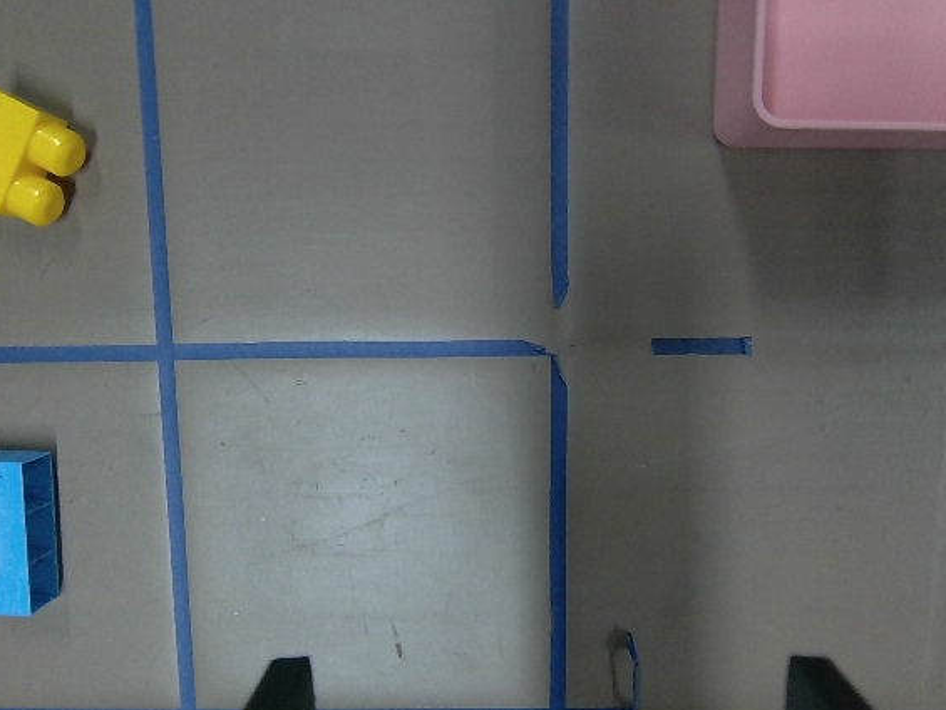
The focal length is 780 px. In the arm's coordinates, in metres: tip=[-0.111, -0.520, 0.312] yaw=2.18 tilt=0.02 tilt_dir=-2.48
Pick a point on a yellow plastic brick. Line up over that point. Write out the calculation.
Yellow plastic brick: pixel (12, 144)
Where the gripper would land: (519, 435)
Gap right in the picture ~ -0.279 m
Gap up in the picture ~ 0.172 m
Picture right, in the arm's axes = (cos(yaw), sin(yaw)) = (cos(2.18), sin(2.18)) = (-0.572, 0.820)
Picture up, in the arm's axes = (-sin(yaw), cos(yaw)) = (-0.820, -0.572)
Move = gap right * picture right + gap up * picture up = -0.279 * (-0.572, 0.820) + 0.172 * (-0.820, -0.572) = (0.019, -0.327) m
Goal = tip + move = (-0.111, -0.520) + (0.019, -0.327) = (-0.092, -0.847) m
Length of the move = sqrt(0.019**2 + (-0.327)**2) = 0.328 m
Already lined up (within 0.02 m)? 0.328 >= 0.02, so no
